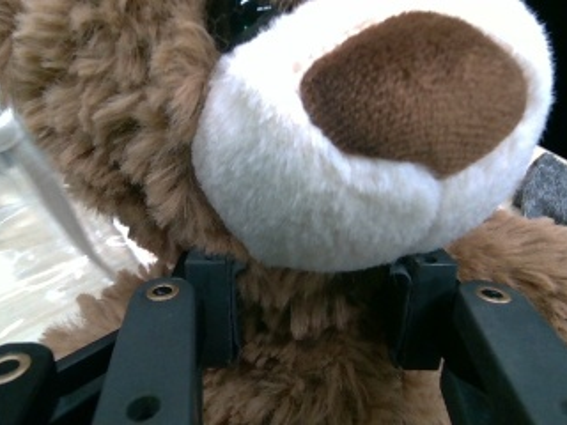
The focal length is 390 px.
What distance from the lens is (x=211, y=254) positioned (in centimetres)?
8.4

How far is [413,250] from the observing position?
0.083 metres

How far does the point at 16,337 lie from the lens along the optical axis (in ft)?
0.932

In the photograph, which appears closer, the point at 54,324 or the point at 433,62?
the point at 433,62

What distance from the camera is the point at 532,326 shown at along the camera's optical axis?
0.210ft

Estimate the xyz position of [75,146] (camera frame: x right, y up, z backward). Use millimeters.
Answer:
(-47, 15, -85)

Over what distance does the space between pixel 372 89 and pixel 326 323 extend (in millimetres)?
52

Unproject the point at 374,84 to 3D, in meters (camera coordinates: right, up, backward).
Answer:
(0.016, 0.022, -0.067)

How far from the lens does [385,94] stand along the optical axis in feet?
0.219

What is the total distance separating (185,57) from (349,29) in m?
0.033

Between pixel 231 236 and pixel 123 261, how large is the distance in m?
0.292

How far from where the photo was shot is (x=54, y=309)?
0.304 meters

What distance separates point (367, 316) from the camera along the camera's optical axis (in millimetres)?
91

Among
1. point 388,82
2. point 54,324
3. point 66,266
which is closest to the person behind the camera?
point 388,82

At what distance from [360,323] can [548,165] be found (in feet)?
1.472

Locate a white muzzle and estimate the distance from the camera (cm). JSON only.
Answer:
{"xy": [374, 160], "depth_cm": 7.0}

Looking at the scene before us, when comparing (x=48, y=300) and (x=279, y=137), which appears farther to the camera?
(x=48, y=300)

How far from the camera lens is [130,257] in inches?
13.63
